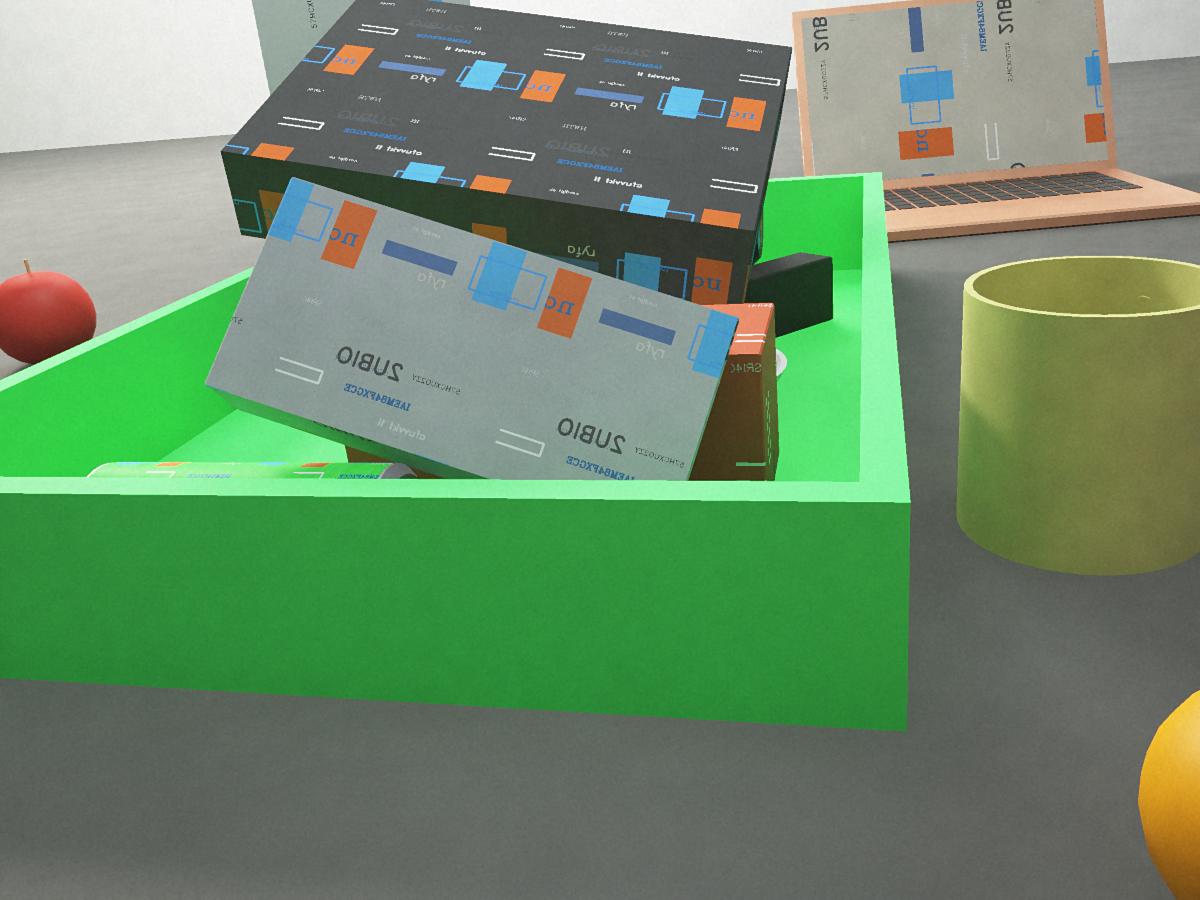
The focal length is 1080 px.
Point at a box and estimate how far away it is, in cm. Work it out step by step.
Pixel: (533, 137)
Edge pixels: (264, 102), (768, 179)
Span in the image = sqrt((768 - 264)^2 + (179 - 102)^2) = 510 px
True span ≈ 29.4 cm
Distance from the camera = focal length * true span / span in the image = 1080 * 29.4 / 510 = 62.3 cm
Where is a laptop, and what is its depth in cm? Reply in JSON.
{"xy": [971, 115], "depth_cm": 112.6}
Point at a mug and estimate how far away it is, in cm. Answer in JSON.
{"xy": [1082, 413], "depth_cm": 37.3}
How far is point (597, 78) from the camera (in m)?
0.66
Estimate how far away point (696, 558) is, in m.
0.31
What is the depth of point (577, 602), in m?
0.33
